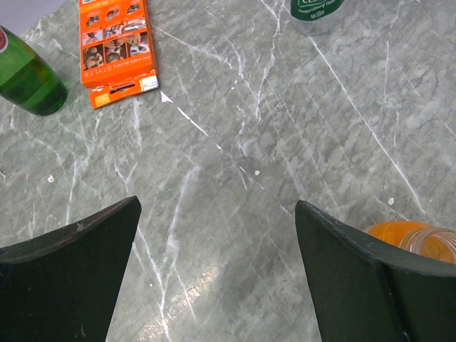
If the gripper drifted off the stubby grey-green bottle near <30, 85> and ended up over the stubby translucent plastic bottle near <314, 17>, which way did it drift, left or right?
right

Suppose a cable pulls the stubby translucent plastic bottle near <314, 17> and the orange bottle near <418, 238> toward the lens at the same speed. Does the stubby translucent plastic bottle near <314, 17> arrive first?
no

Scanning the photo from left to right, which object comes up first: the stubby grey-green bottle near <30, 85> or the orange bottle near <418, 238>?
the stubby grey-green bottle

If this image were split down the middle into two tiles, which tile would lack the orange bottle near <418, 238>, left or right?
left

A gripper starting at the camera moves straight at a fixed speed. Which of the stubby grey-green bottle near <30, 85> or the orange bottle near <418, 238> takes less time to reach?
the orange bottle

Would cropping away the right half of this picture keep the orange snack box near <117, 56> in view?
yes

